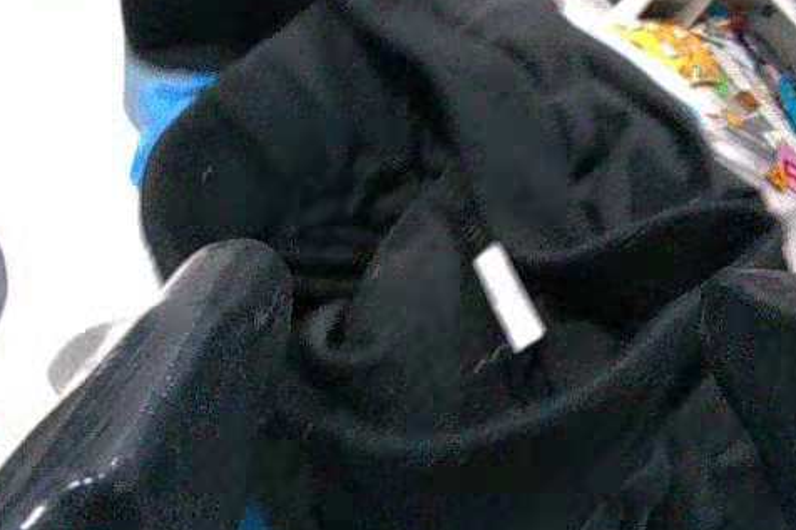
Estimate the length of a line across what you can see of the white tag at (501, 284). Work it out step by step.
Actual span ≈ 3.0 cm
Edges: (484, 250), (532, 345)
Span in the image = √((532 − 484)² + (345 − 250)²) = 106 px
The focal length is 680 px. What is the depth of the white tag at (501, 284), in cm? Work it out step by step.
Depth = focal length × actual span / span in the image = 680 × 3.0 / 106 = 19.2 cm
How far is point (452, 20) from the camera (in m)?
0.227
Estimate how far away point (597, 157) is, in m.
0.222
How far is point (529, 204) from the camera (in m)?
0.199
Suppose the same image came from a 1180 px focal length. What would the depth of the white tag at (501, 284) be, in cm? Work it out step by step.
Depth = focal length × actual span / span in the image = 1180 × 3.0 / 106 = 33.4 cm
